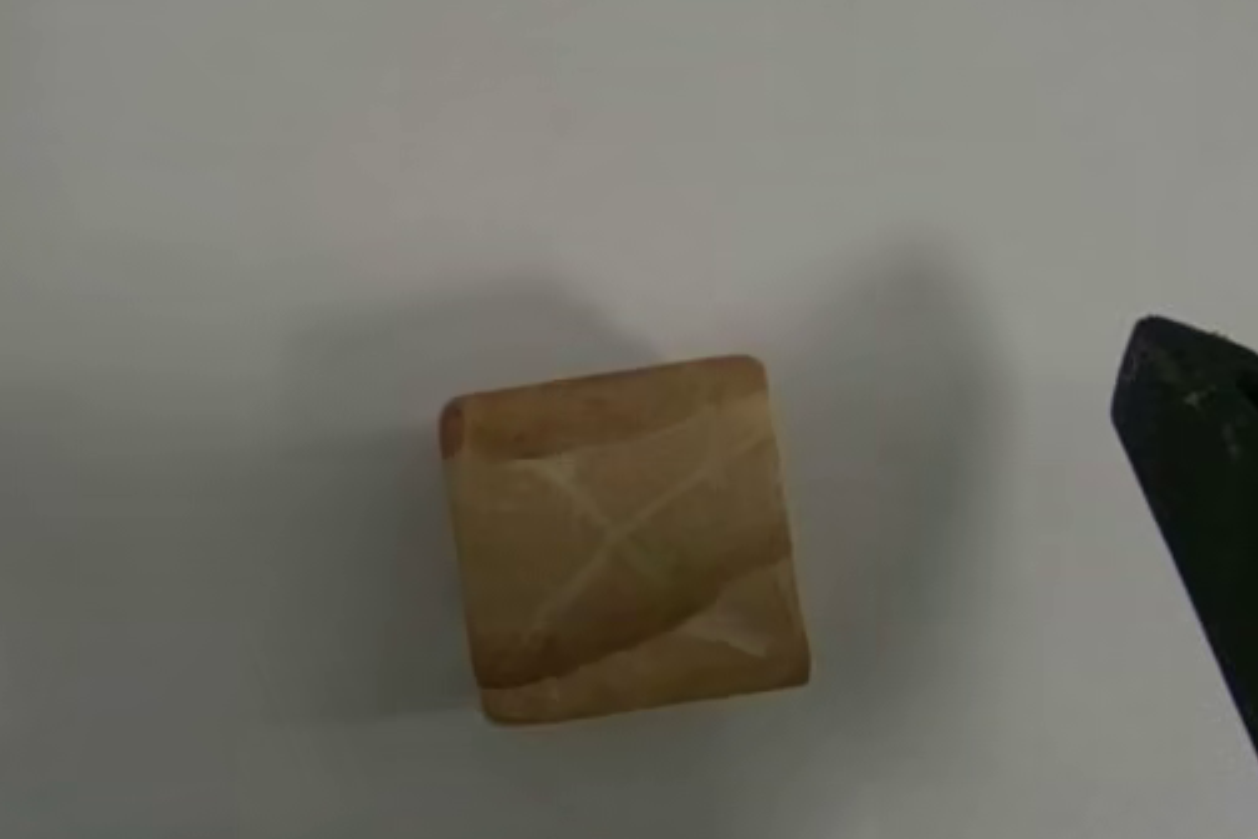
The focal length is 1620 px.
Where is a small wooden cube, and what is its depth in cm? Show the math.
Pixel: (625, 538)
Edges: (598, 375), (647, 706)
Size in the image = √((647 − 598)² + (706 − 375)²) = 335 px
Real size ≈ 2.6 cm
Depth = focal length × real size / size in the image = 1620 × 2.6 / 335 = 12.6 cm
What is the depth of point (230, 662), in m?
0.153
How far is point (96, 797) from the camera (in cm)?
15.2
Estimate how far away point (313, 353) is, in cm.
15.6
